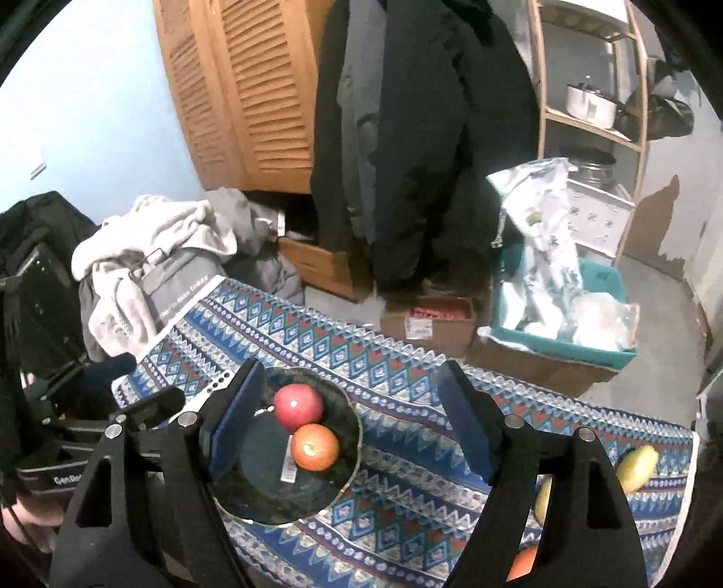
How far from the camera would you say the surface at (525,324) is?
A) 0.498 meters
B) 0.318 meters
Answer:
A
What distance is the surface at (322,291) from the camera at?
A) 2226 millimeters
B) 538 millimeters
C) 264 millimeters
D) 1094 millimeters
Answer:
D
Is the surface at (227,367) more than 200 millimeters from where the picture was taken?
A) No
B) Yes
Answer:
B
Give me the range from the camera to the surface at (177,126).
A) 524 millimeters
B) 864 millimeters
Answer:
B
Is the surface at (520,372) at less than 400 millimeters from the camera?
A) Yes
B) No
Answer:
B
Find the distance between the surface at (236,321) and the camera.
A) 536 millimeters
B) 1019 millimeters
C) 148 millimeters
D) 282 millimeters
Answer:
A
